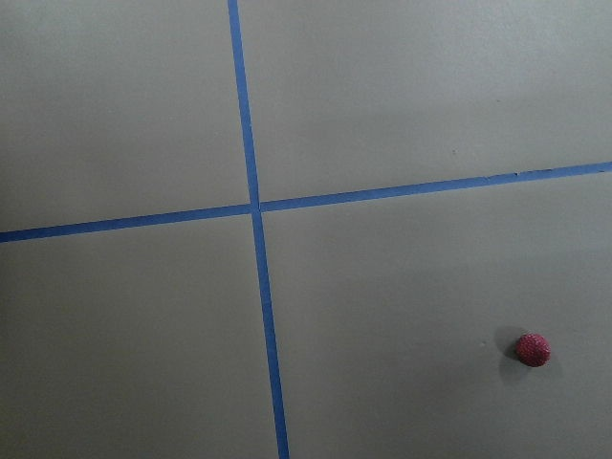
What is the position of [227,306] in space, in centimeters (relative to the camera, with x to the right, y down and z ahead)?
(-7.7, 7.2, 43.2)

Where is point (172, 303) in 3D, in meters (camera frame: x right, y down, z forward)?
(-0.130, 0.069, 0.431)

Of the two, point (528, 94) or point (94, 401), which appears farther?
point (528, 94)

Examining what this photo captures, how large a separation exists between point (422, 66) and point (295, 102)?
0.14 meters

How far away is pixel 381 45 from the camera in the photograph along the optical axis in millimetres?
456

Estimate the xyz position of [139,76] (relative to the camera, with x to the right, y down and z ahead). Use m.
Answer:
(-0.169, -0.156, 0.448)

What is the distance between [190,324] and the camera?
16.93 inches

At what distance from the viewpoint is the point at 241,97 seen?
0.45m

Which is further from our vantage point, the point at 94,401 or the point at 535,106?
the point at 535,106

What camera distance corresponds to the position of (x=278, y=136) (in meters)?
0.45

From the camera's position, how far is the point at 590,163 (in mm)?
452

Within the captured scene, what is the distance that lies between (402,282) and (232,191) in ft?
0.62

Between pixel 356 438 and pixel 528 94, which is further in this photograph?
pixel 528 94

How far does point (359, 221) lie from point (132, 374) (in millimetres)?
264

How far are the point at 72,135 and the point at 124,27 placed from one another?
4.82 inches

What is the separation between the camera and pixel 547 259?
1.453ft

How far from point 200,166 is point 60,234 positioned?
5.95 inches

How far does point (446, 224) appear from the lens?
0.44 m

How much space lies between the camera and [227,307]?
43.2 cm

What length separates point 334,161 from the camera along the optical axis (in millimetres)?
446

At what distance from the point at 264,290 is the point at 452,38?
321 mm
